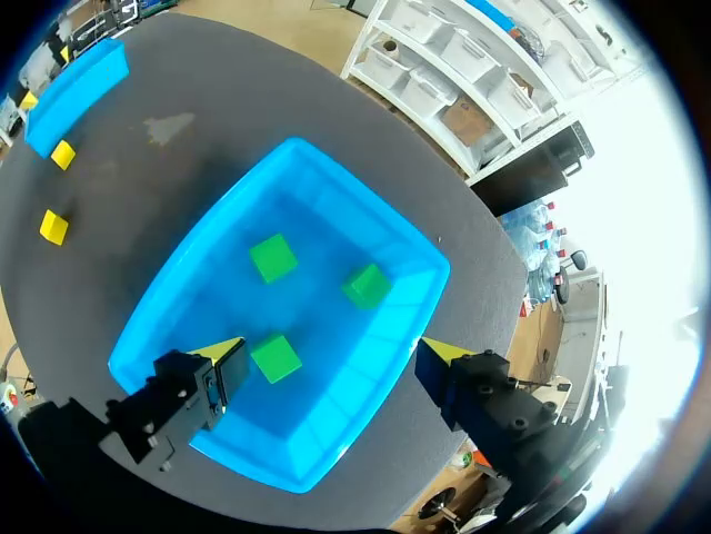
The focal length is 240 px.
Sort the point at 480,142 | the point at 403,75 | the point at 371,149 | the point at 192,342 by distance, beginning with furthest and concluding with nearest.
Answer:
the point at 480,142 > the point at 403,75 > the point at 371,149 > the point at 192,342

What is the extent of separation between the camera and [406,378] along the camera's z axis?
0.735 feet

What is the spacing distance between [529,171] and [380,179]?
4.587 ft

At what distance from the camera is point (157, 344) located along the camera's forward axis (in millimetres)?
146

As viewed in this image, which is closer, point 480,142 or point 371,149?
point 371,149

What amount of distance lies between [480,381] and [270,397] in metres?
0.178

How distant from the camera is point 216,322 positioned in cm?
17.6

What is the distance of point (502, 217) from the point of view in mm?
1376

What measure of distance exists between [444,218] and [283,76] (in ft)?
1.010

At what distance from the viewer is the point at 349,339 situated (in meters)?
0.207

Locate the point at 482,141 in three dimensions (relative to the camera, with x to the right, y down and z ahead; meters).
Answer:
(0.972, -0.820, 1.263)

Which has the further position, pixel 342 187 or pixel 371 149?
pixel 371 149

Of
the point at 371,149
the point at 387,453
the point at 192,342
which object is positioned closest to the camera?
the point at 192,342

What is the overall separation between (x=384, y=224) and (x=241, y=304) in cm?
13.7

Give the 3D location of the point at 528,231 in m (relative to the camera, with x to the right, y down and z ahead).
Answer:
(1.094, -0.167, 1.056)

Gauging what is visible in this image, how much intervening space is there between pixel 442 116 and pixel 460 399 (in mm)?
1638

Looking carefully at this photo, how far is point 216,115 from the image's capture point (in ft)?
0.710

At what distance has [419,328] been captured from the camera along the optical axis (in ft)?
0.521

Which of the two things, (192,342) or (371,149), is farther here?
(371,149)

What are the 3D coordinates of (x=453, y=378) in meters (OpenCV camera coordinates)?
(0.040, 0.043, 0.070)

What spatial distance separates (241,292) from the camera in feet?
0.618

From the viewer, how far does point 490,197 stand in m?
1.374

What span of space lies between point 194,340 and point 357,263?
6.59 inches
